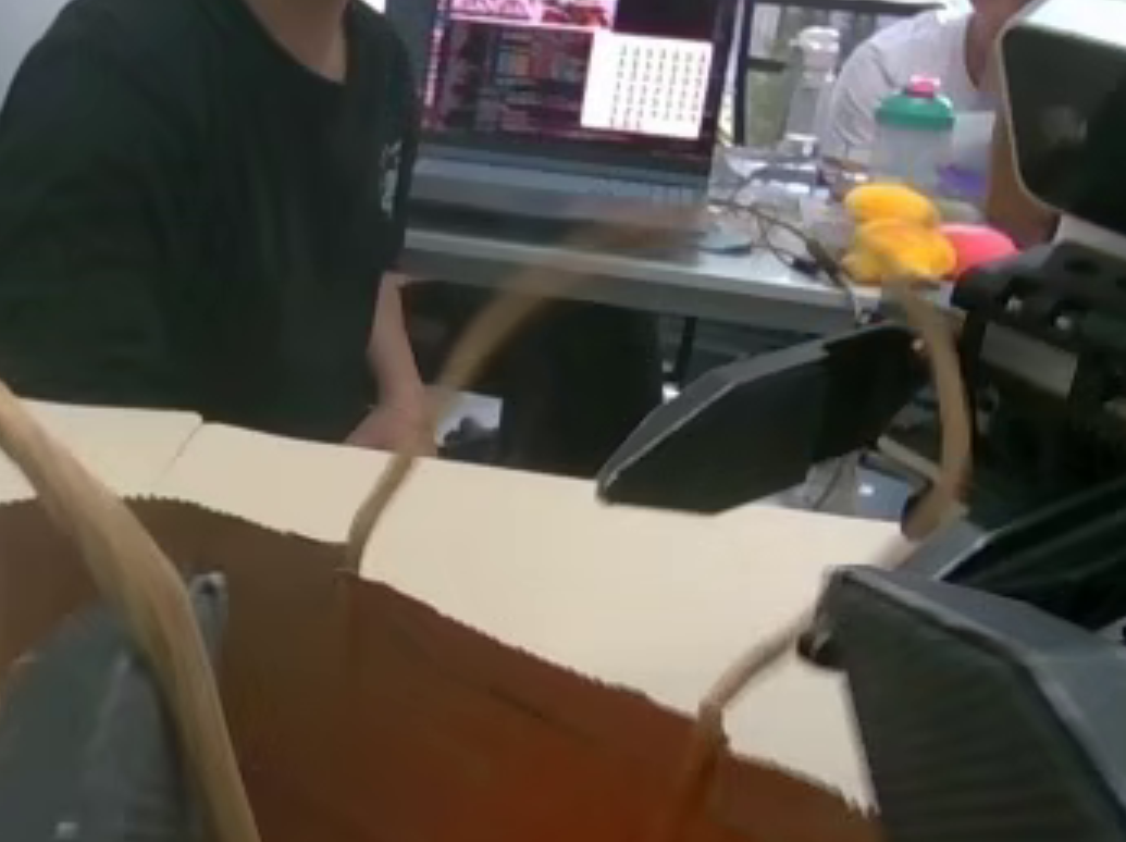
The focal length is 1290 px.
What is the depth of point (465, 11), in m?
1.283
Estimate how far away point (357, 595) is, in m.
0.298
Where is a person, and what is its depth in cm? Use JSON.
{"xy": [223, 119], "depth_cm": 91.3}
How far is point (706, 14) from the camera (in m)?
1.246
